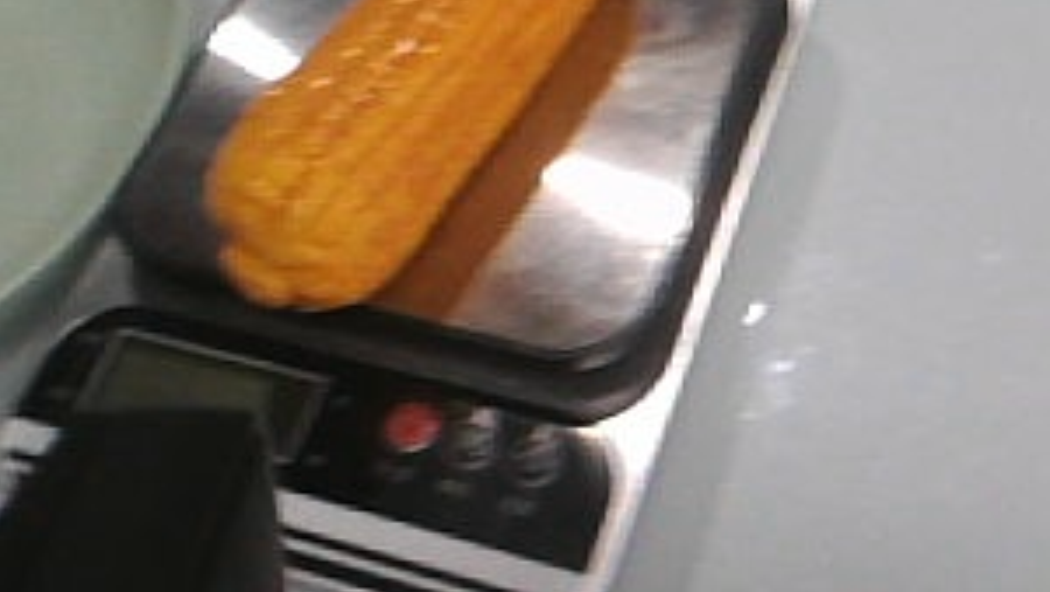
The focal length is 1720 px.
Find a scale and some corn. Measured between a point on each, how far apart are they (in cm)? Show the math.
Scale: at (467, 425), depth ≈ 37.1 cm
Corn: at (334, 176), depth ≈ 35.5 cm
Difference in the image plane ≈ 6.0 cm
Depth difference = 37.1 - 35.5 = 1.6 cm
Straight-line distance = √(difference in the image plane² + depth difference²) = √(6.0² + 1.6²) = 6.2 cm
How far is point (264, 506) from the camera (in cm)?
10.6
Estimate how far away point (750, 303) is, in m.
0.408
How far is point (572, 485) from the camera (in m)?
0.358
